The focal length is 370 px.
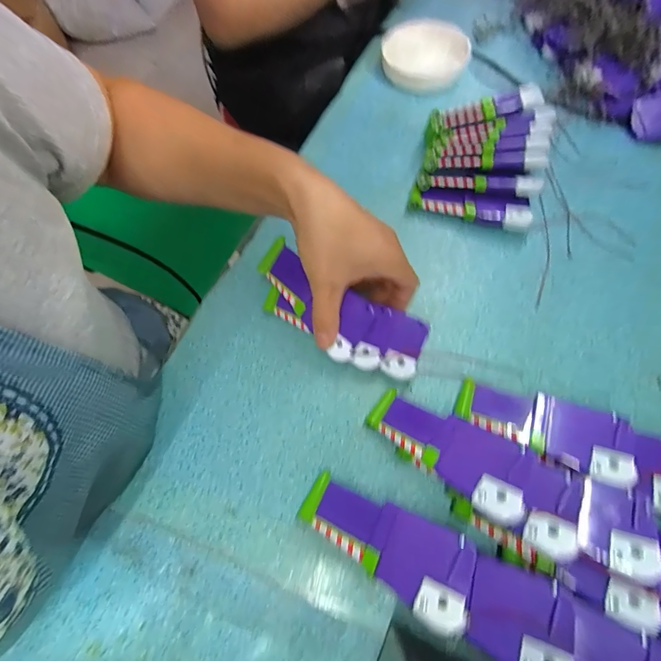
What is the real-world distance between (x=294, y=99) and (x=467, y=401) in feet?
2.40

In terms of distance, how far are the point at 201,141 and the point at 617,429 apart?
0.37m

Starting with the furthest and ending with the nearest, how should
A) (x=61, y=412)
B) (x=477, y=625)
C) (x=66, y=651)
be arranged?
(x=66, y=651)
(x=477, y=625)
(x=61, y=412)

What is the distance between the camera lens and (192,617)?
25.4 cm

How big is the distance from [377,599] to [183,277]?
37.9cm

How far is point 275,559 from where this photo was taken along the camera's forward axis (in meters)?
0.27

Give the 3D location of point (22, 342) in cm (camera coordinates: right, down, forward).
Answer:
(-14.5, 0.6, 17.5)

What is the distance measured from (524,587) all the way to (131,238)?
0.47 metres

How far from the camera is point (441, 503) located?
27.9 cm

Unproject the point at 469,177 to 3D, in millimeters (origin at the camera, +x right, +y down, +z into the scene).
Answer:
(140, -155, 374)

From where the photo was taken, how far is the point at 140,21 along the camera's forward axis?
76.70 inches

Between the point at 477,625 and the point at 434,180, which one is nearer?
the point at 477,625

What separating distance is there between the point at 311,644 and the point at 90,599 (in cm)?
15.6

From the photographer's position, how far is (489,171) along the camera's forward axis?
0.38 metres

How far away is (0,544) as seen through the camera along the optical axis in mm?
154

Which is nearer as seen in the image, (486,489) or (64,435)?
(64,435)

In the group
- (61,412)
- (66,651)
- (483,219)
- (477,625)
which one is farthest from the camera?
(483,219)

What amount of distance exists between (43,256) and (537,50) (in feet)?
2.14

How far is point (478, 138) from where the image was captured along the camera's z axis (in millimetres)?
388

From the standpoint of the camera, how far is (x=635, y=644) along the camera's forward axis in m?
0.21

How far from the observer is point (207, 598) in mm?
258

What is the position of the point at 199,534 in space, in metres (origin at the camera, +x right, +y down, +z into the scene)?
(-0.097, 0.151, 0.275)

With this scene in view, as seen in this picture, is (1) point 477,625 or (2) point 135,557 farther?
(2) point 135,557
